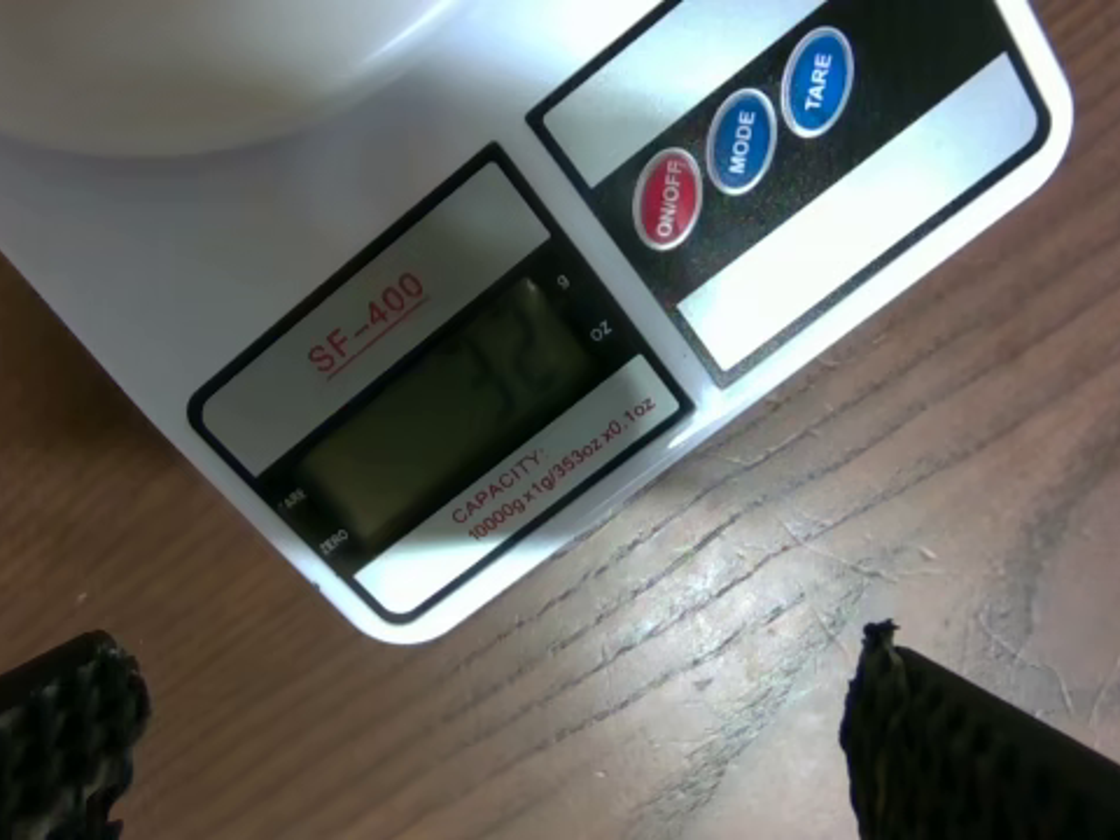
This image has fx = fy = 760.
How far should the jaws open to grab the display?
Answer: I'd say 21 millimeters.
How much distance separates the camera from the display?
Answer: I'd estimate 128 millimeters.
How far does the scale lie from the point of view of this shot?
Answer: Depth: 124 millimeters.
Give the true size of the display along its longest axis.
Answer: close to 51 millimeters
